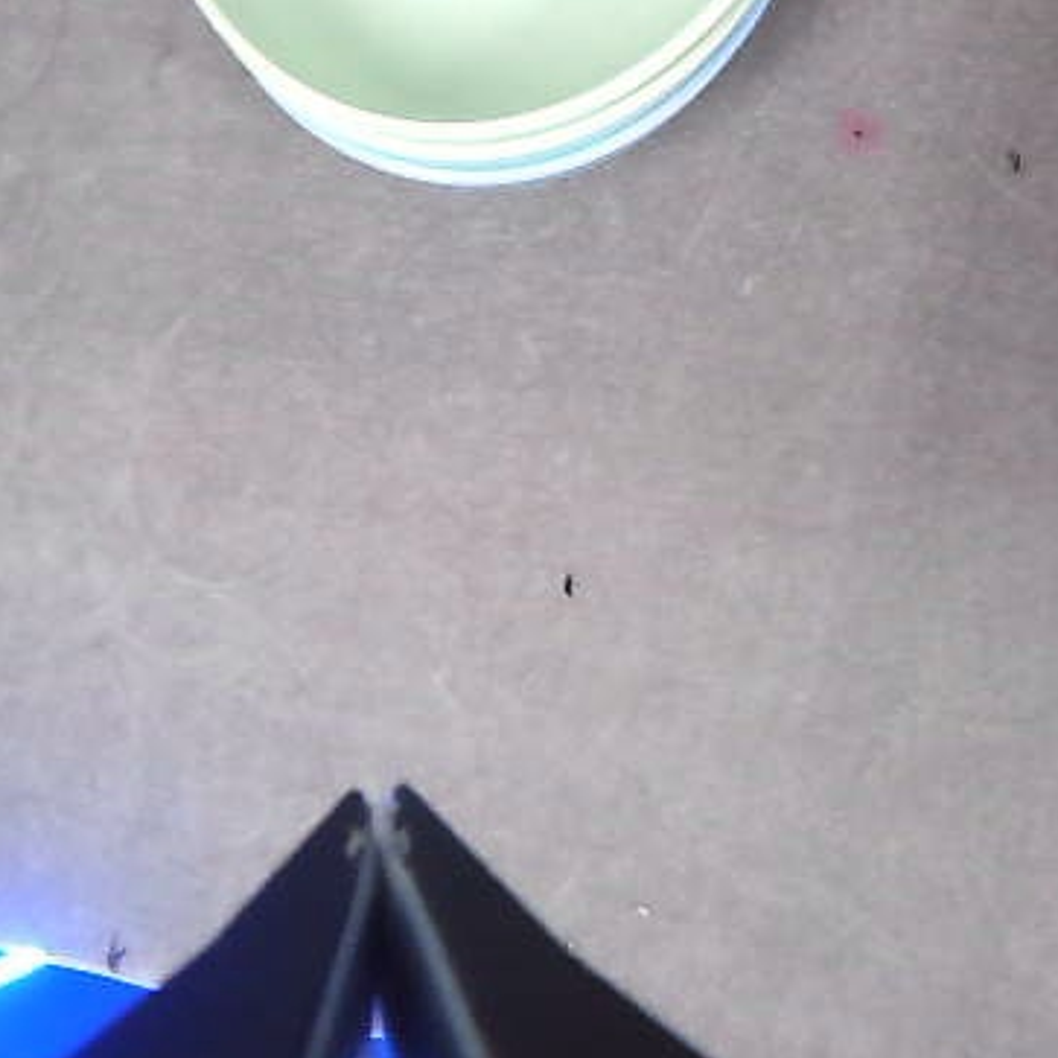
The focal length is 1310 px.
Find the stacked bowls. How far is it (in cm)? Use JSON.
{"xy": [482, 7], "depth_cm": 33.7}
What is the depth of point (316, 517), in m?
0.358
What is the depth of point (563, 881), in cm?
34.6
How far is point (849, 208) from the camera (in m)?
0.330
